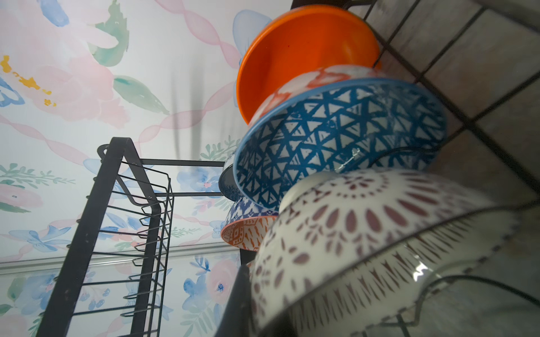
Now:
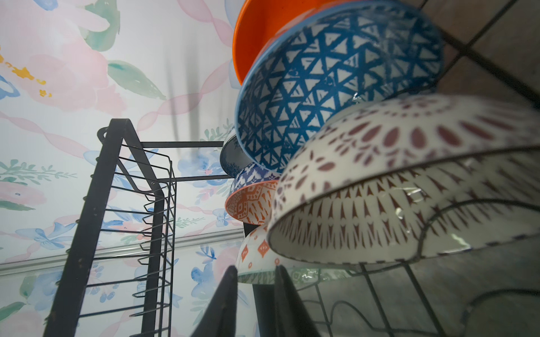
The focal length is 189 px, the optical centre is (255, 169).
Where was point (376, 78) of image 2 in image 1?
[378, 127]
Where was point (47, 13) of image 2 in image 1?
[58, 28]
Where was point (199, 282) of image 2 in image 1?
[191, 294]
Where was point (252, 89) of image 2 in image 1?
[253, 138]
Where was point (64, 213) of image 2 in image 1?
[59, 217]
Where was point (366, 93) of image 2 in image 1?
[368, 139]
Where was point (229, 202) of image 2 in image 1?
[225, 230]
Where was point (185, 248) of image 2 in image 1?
[179, 257]
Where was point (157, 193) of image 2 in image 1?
[154, 206]
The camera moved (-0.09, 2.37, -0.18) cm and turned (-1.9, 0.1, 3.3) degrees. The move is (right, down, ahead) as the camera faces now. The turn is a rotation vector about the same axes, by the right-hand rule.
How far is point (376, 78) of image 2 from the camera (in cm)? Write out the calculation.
In image 1: (378, 127)
Lens distortion: small, but non-square pixels can throw off triangulation
Depth by eye ≈ 13.3 cm
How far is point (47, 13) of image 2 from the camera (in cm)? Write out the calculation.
In image 1: (58, 28)
Lens distortion: small, but non-square pixels can throw off triangulation
Depth by eye ≈ 24.3 cm
